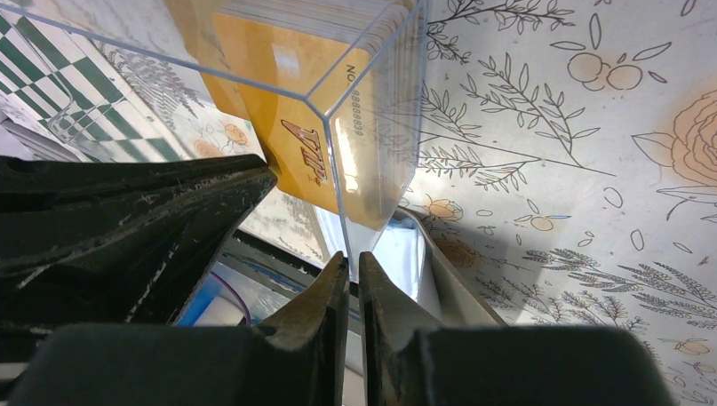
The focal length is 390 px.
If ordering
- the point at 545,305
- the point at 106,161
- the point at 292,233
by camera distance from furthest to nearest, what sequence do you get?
the point at 106,161 > the point at 292,233 > the point at 545,305

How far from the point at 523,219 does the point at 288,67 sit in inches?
4.82

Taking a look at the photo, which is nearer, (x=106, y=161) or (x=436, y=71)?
(x=436, y=71)

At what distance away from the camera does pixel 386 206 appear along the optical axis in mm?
160

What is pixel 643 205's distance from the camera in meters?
0.14

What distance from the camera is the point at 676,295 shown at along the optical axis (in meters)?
0.16

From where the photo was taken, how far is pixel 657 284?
0.532 feet

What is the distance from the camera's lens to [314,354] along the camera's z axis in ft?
0.23

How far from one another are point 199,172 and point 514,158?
0.394 ft

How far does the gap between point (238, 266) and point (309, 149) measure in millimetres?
415

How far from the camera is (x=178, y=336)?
0.109ft

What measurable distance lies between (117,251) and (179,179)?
0.103 feet

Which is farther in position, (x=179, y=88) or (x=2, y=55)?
(x=2, y=55)

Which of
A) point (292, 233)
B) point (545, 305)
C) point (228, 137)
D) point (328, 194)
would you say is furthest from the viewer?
point (292, 233)

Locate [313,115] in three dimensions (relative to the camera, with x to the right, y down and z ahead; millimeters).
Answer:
(-15, -28, 124)

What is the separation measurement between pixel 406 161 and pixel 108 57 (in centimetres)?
21.6

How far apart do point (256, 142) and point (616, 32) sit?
193 millimetres

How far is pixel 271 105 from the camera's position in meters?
0.13

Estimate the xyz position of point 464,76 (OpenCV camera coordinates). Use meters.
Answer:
(0.036, -0.044, 0.133)

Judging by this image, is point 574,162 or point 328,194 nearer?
point 574,162

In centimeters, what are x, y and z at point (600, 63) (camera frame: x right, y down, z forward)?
(6.8, -3.9, 10.8)

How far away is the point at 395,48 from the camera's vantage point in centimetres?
11.0

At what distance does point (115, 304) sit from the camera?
13.7 centimetres
